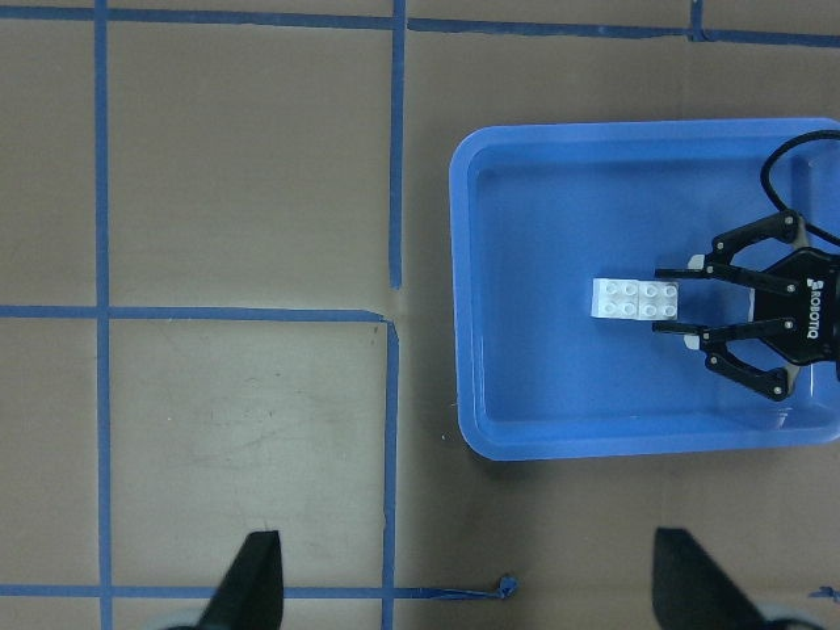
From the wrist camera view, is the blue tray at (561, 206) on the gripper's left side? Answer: no
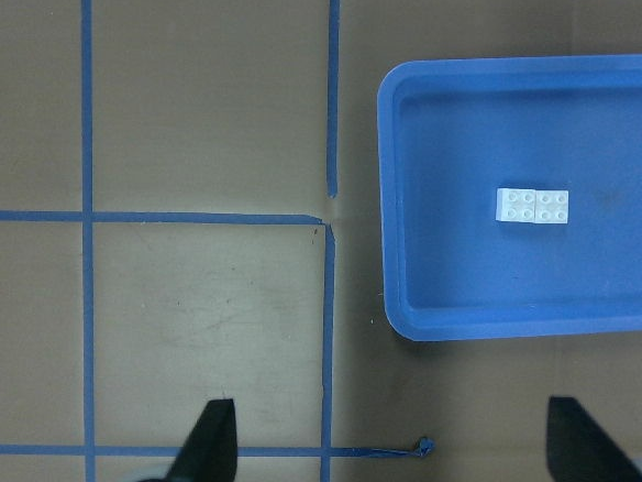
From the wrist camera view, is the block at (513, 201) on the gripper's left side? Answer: no
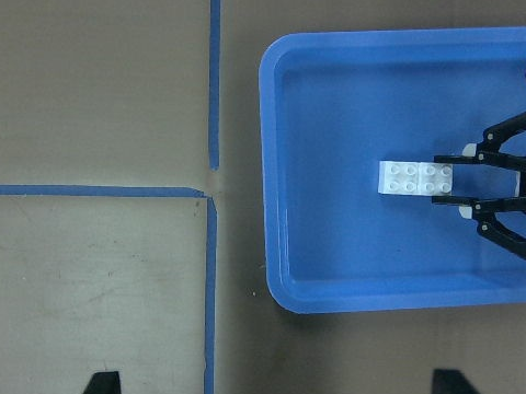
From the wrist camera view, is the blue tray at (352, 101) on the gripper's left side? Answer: no
